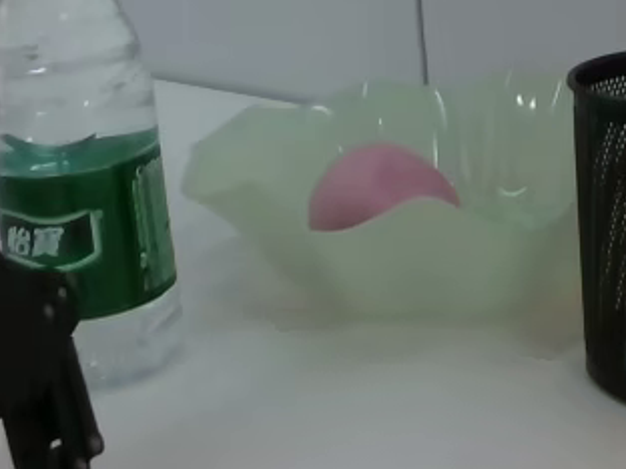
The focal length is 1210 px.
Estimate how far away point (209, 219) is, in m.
0.601
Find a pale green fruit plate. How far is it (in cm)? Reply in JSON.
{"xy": [440, 239], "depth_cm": 42.6}
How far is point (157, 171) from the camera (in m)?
0.439
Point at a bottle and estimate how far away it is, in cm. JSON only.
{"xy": [75, 179], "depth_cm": 41.3}
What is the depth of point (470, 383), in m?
0.414
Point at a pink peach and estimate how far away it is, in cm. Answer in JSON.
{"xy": [376, 189], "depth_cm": 48.7}
